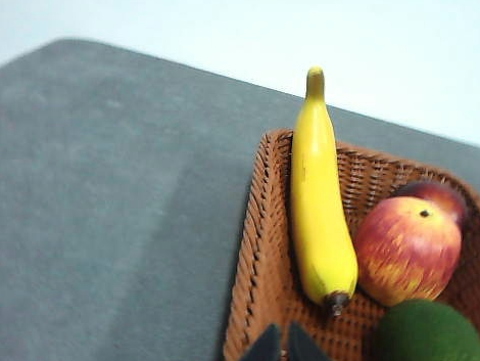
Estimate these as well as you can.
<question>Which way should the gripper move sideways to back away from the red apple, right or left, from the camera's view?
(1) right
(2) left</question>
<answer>2</answer>
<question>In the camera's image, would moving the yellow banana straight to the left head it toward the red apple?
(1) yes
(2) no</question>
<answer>2</answer>
